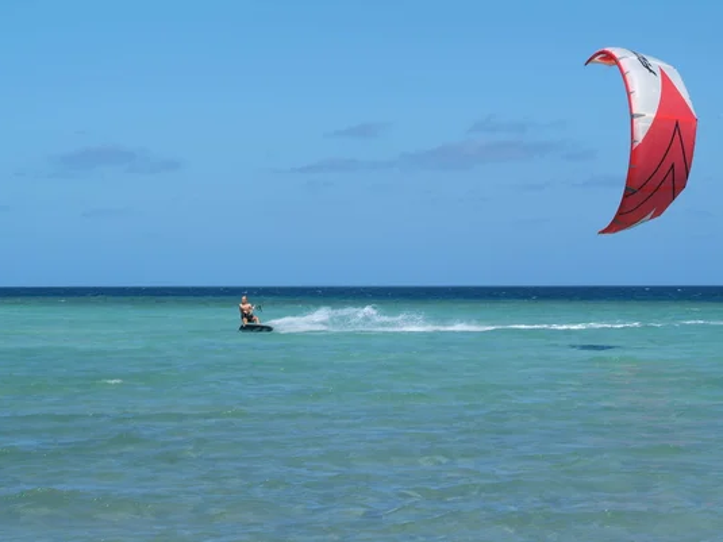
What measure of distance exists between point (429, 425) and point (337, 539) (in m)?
7.10

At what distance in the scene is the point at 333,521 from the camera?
10.7 meters

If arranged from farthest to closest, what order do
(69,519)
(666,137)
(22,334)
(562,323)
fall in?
(562,323) > (22,334) > (666,137) > (69,519)

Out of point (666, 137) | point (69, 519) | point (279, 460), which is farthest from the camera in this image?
point (666, 137)

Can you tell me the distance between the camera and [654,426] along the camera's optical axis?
55.0ft

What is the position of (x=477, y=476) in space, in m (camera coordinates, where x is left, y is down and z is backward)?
(-1.41, 2.49, -12.77)

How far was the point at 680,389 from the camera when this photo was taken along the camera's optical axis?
73.5ft

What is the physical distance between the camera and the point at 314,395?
21454 mm

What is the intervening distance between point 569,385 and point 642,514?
12363 mm

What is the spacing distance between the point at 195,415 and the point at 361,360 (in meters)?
12.9

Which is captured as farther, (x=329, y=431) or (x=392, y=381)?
(x=392, y=381)

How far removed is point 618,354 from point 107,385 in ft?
54.4

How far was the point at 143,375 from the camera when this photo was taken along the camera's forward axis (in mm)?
26364

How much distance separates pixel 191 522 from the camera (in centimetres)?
1065

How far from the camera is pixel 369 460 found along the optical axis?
13820 millimetres

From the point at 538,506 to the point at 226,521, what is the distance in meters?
3.31

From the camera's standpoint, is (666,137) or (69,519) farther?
(666,137)

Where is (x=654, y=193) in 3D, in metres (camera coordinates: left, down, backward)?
(-6.26, -1.64, -22.46)

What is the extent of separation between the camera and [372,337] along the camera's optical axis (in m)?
42.9

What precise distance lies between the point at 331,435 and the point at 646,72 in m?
11.0

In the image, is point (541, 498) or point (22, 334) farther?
point (22, 334)

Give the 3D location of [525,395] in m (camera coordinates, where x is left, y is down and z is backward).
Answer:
(-3.30, 2.51, -21.25)

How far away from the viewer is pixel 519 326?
5367 centimetres
